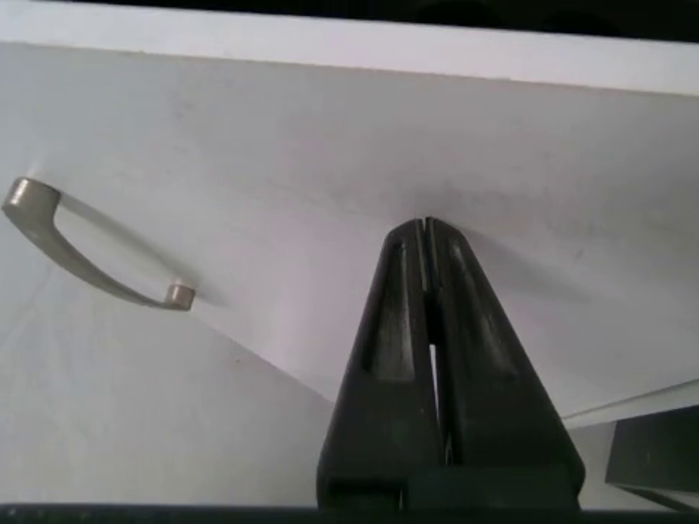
Along the depth axis, point column 248, row 465 lies beyond point column 674, row 449 by 32 cm.
From where the picture was taken, point column 111, row 475 is about 99 cm away.
Point column 92, row 466 and point column 111, row 475 are 5 cm apart.
The direct distance between point column 248, row 465 and point column 242, row 434 works out to 6 cm.
In this image, the depth of point column 28, row 492 is roughly 100 cm.
